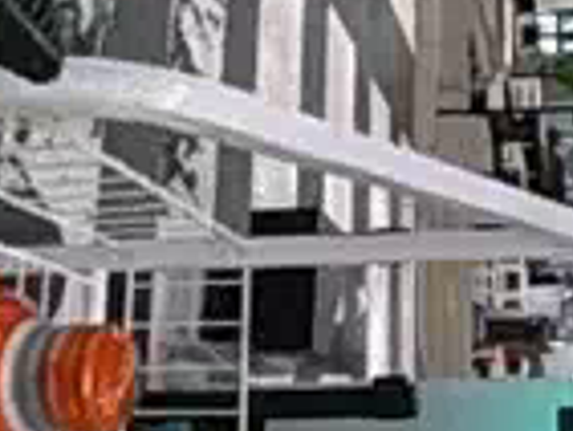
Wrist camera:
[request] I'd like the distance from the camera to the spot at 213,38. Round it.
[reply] The camera is 3.2 metres from the spot at 213,38.
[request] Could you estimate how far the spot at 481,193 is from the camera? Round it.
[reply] Looks like 0.4 metres.
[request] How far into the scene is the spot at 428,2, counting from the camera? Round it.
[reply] I'd say 7.1 metres.
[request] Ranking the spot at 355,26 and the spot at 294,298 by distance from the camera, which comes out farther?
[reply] The farther one is the spot at 355,26.
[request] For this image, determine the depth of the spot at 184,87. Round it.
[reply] Maybe 0.3 metres.
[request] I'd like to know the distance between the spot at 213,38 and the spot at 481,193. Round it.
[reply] It's about 2.8 metres.
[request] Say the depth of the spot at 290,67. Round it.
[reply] It's roughly 4.0 metres from the lens.
